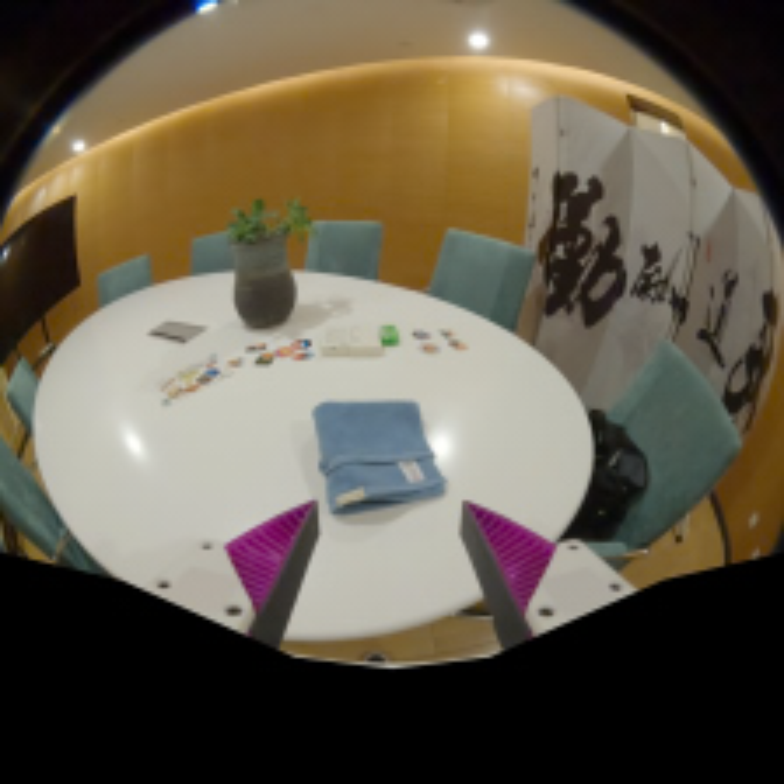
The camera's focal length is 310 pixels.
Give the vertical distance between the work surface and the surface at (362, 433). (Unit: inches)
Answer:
1.9
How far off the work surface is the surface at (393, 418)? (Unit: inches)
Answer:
1.8
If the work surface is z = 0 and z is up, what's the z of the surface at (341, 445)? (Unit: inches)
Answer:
2.1
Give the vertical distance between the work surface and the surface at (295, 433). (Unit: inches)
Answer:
0.0
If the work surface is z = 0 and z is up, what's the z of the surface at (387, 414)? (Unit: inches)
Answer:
2.0
